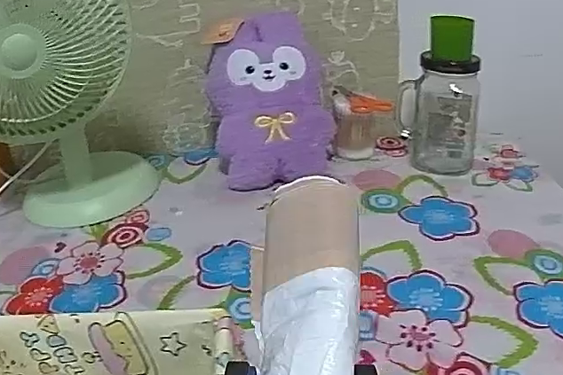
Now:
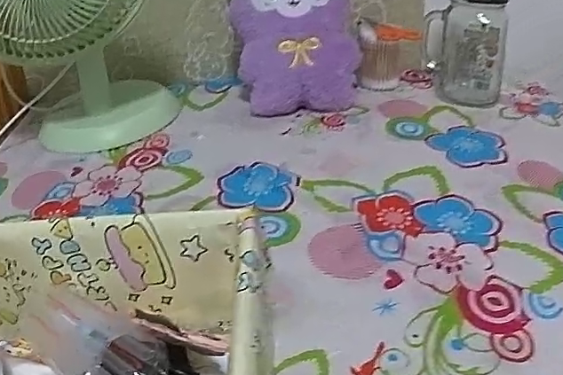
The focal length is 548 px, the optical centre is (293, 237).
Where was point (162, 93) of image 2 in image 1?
[143, 165]
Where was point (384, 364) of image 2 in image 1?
out of view
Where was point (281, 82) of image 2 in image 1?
[257, 157]
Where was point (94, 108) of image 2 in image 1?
[76, 181]
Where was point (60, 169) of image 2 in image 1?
[44, 245]
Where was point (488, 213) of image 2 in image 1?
[459, 287]
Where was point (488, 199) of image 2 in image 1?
[460, 273]
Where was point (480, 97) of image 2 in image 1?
[453, 166]
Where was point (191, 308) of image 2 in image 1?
out of view
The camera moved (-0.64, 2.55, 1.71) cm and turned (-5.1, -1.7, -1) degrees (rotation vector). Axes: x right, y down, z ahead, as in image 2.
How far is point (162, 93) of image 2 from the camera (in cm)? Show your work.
Match in image 1: (143, 165)
Lens distortion: too large to triangulate
Depth by eye ≈ 62.0 cm
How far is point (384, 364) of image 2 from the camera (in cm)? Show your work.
Match in image 1: out of view, so can't triangulate
Depth by eye ≈ 31.3 cm
